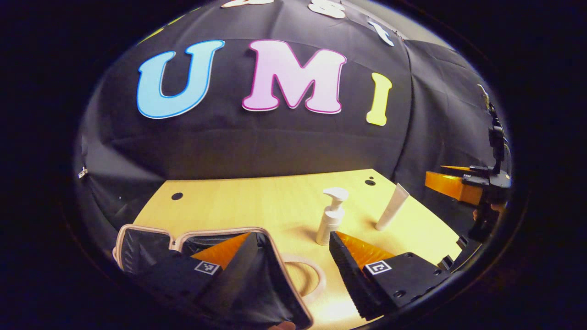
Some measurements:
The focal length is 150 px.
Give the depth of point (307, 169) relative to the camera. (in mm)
654 mm
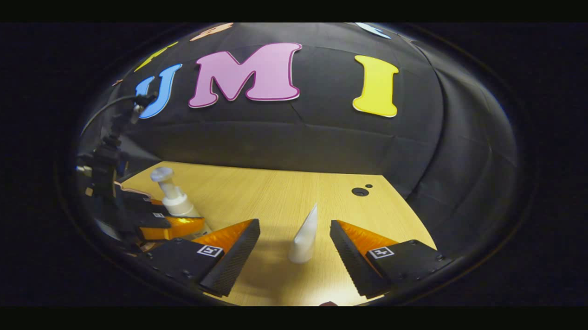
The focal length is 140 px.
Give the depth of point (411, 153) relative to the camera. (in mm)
462 mm
